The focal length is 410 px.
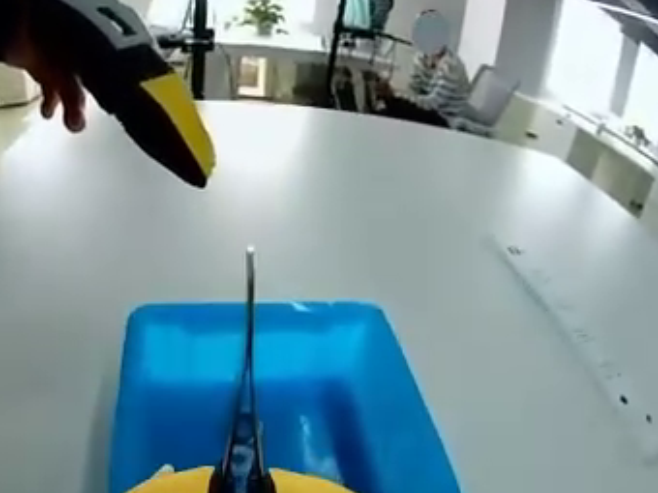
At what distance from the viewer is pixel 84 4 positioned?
135mm

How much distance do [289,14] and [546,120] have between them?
244.1 cm

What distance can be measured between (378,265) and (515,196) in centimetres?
35.8

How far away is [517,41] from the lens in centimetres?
347.8

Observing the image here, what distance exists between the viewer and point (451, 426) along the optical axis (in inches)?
8.33

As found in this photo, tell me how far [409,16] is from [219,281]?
13.892 feet

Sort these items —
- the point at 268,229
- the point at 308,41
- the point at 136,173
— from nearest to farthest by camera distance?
1. the point at 268,229
2. the point at 136,173
3. the point at 308,41

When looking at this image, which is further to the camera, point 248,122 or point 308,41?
point 308,41

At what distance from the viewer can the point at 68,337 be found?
0.202 m

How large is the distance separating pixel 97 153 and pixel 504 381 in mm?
486

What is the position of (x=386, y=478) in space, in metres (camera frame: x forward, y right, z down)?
(0.163, 0.030, 0.103)

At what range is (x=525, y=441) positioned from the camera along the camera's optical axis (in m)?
0.210

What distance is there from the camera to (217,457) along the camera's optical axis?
0.538 ft

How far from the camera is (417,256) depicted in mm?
361

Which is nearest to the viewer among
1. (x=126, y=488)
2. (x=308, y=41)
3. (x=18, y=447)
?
(x=126, y=488)

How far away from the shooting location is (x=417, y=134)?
74.9 centimetres

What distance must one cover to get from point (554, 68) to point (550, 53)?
18.3 cm

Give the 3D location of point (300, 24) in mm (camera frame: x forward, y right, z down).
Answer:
(3488, -171, -2120)

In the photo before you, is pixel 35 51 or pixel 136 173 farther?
pixel 136 173

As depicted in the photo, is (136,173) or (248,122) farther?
(248,122)

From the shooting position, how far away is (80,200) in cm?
33.5

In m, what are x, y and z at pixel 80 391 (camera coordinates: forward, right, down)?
(0.174, -0.128, 0.075)

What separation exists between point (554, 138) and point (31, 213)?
3.364 m
